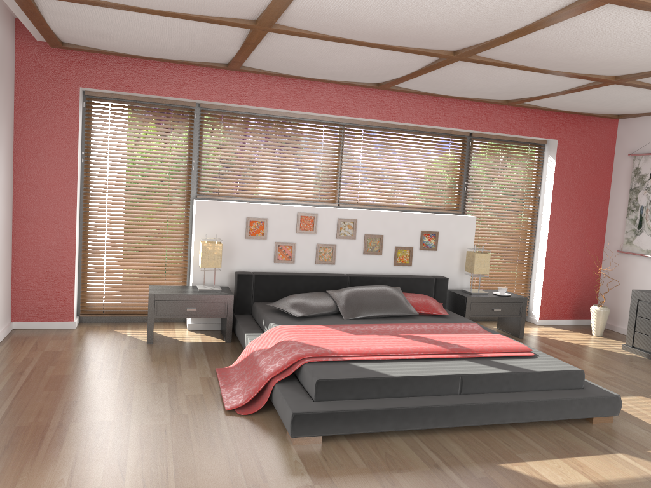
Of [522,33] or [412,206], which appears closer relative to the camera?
[522,33]

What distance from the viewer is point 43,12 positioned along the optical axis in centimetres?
358

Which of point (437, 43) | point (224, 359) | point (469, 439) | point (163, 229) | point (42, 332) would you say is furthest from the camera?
point (163, 229)

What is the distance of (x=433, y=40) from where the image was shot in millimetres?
3533

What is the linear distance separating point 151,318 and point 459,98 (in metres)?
3.58

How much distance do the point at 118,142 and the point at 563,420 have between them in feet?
13.9

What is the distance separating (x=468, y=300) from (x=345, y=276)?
4.09ft

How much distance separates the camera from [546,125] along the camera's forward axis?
6.20 metres

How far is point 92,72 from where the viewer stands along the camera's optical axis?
4823 millimetres

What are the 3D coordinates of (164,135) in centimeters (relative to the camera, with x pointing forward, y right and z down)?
(528, -150, -101)

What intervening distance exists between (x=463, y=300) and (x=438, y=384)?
232 cm

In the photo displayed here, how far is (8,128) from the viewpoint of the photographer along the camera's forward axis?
14.9 ft

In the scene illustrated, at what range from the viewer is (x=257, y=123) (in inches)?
215

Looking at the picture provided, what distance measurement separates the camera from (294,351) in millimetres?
3569

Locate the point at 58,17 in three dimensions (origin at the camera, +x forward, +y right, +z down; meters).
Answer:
(3.64, -1.73, -1.46)

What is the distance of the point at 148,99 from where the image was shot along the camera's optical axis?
5126 millimetres

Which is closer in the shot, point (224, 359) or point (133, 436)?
point (133, 436)

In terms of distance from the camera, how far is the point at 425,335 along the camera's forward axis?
4.12 metres

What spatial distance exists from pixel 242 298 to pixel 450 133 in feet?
9.30

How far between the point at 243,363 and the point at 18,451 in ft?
5.16

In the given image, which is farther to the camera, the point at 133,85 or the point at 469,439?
the point at 133,85

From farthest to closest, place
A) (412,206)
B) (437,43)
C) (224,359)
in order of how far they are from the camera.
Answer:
1. (412,206)
2. (224,359)
3. (437,43)

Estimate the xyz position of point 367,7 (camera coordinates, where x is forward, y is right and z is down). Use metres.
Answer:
(2.95, 0.22, -1.23)
